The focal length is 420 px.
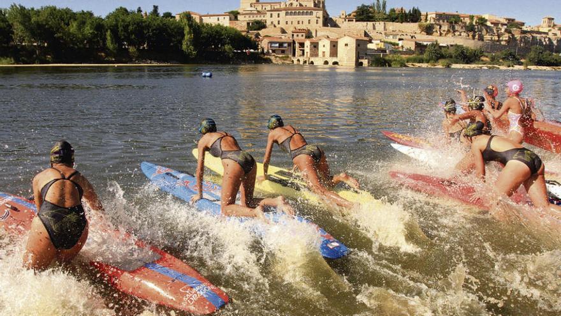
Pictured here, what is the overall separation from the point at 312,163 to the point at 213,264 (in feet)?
9.41

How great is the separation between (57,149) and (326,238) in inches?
161

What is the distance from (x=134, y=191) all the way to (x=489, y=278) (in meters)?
7.62

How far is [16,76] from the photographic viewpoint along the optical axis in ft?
151

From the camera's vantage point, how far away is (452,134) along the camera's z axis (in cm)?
1158

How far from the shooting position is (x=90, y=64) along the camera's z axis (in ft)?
257

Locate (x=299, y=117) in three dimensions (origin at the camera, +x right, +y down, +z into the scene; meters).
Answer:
(0.98, -2.09, 21.72)

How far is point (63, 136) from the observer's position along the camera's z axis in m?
16.0

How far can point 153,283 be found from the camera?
5.43 metres

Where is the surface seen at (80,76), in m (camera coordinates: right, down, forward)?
(-22.99, -9.31, 47.97)

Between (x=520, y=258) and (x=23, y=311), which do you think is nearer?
(x=23, y=311)

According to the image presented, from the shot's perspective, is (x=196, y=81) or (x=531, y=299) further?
(x=196, y=81)

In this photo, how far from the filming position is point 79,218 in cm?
523

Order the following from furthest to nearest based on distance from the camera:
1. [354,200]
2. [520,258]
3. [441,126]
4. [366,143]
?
1. [441,126]
2. [366,143]
3. [354,200]
4. [520,258]

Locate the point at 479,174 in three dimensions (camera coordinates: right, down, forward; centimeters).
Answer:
(365, 30, 767)

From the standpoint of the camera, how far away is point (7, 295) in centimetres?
519

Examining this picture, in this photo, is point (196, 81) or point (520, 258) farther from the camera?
point (196, 81)

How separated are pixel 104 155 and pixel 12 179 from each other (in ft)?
9.52

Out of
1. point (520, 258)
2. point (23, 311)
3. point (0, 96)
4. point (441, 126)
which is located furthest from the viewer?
point (0, 96)

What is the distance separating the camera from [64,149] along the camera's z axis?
5352 mm

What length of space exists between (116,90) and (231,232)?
29.7 m

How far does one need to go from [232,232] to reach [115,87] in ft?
109

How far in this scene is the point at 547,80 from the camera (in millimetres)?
57125
